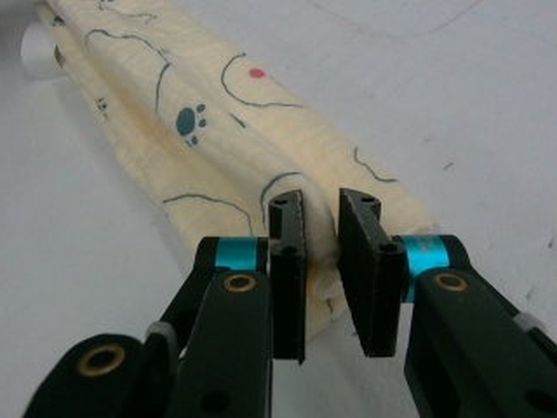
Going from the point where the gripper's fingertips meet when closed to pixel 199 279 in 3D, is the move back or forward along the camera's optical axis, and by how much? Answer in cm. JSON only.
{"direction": "back", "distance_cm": 3.5}

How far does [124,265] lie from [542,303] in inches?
5.94

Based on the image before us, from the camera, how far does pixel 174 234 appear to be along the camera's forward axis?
16.0 cm

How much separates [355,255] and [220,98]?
0.105 metres

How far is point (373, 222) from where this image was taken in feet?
0.277

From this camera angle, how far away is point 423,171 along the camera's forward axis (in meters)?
0.144

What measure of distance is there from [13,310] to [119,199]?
0.064m

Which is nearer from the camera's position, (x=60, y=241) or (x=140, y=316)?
(x=140, y=316)

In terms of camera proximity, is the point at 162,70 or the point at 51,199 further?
the point at 51,199

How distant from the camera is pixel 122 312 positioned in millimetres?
148

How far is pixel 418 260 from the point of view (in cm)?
7.7

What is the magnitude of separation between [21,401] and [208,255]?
0.117m

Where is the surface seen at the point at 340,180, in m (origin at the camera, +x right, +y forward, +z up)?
(0.020, 0.123, 0.009)

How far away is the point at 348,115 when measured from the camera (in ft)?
0.550

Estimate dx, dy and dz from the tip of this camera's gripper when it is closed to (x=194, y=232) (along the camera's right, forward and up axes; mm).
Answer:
(-42, 33, -3)

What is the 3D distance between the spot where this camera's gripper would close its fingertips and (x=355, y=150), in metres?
0.037

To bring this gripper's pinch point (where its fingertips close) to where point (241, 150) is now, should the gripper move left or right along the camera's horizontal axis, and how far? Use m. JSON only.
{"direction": "left", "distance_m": 0.022}

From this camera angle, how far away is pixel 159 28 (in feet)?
0.665

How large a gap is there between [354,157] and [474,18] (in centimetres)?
11.1

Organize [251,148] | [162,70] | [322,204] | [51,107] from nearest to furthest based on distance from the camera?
[322,204] → [251,148] → [162,70] → [51,107]

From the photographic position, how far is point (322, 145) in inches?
5.36

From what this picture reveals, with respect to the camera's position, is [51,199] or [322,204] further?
[51,199]

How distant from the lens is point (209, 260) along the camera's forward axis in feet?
0.267

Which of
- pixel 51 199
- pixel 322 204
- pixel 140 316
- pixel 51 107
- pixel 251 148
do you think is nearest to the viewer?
pixel 322 204

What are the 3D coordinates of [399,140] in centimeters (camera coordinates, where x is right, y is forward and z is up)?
(4.9, 15.4, 2.8)

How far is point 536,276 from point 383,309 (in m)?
0.070

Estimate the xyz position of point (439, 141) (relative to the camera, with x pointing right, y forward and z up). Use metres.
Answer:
(0.064, 0.149, 0.027)
